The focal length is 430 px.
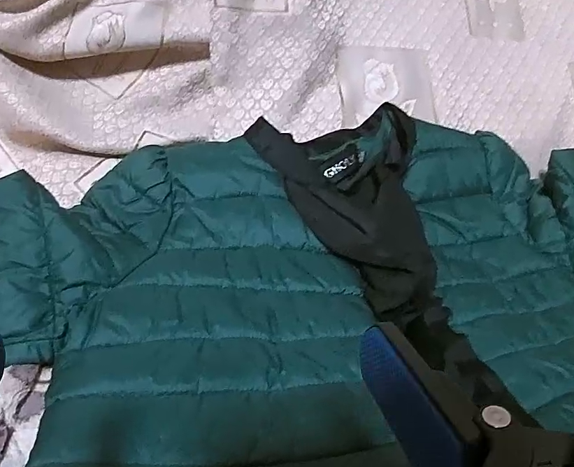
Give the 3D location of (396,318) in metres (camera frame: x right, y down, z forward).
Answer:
(0.075, 0.056, 0.280)

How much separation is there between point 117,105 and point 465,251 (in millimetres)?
377

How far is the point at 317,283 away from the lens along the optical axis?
317 mm

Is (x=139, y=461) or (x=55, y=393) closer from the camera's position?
(x=139, y=461)

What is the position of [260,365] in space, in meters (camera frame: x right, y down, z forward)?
(-0.013, 0.074, 0.233)

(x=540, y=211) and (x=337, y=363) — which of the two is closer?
(x=337, y=363)

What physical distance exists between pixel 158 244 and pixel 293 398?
173 mm

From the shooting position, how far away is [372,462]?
0.18m

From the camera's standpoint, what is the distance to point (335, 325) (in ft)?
0.91

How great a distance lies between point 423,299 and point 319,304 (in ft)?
0.25

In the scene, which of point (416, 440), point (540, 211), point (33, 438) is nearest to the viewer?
point (416, 440)

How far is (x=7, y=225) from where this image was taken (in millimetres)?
261

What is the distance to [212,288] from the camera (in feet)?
0.94

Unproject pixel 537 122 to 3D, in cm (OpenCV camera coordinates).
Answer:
(31.9, -12.4, 45.5)

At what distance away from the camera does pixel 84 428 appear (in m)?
0.18

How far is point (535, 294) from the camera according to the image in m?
0.31

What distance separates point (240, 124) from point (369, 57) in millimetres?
172

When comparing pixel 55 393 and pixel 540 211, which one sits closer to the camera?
pixel 55 393

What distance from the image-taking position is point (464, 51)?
461mm

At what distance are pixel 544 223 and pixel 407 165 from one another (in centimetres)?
15.6

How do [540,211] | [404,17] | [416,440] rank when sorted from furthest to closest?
[404,17] → [540,211] → [416,440]

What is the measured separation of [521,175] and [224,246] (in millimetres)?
328

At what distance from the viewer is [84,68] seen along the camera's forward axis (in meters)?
0.45
